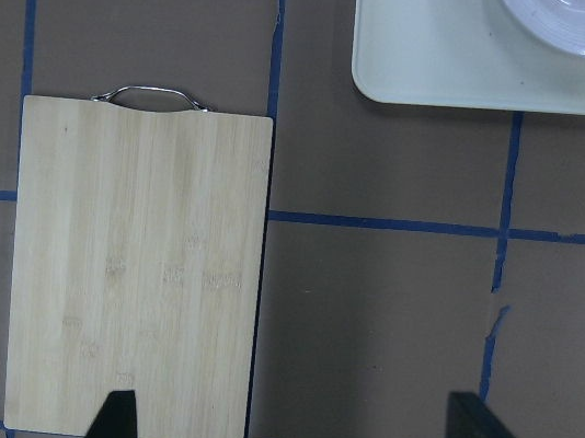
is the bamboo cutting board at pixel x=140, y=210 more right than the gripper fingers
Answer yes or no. No
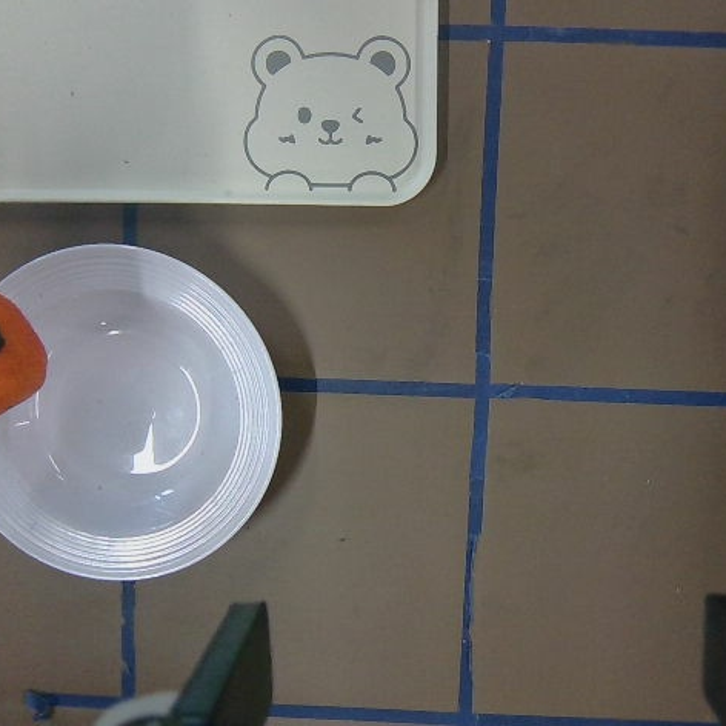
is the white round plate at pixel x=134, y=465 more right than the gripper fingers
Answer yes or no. No
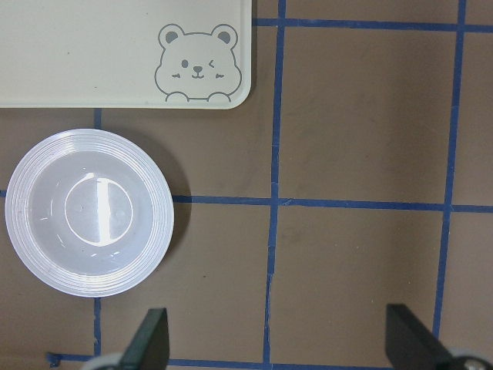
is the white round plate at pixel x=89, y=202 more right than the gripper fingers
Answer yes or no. No
